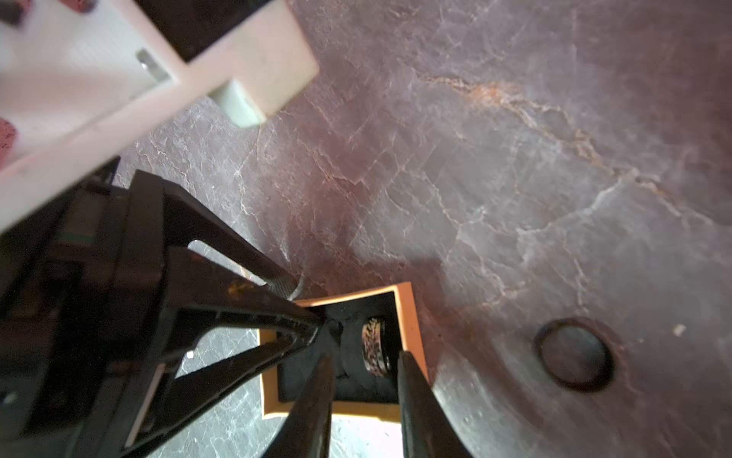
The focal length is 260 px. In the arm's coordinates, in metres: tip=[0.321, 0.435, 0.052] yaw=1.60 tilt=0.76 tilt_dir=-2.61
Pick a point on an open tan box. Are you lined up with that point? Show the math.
Open tan box: at (412, 317)
Going straight down, the gripper lands at: (374, 361)
Gap right in the picture ~ 0.013 m
Gap up in the picture ~ 0.017 m
Picture right, in the arm's axes = (cos(yaw), sin(yaw)) = (cos(1.60), sin(1.60)) = (-0.029, 1.000)
Picture up, in the arm's axes = (-sin(yaw), cos(yaw)) = (-1.000, -0.029)
Move = gap right * picture right + gap up * picture up = 0.013 * (-0.029, 1.000) + 0.017 * (-1.000, -0.029) = (-0.017, 0.013) m
Target = tip + move = (0.321, 0.435) + (-0.017, 0.013) = (0.304, 0.448) m
Distance to move = sqrt((-0.017)**2 + 0.013**2) = 0.021 m
Lined up (within 0.02 m)? 0.021 >= 0.02, so no
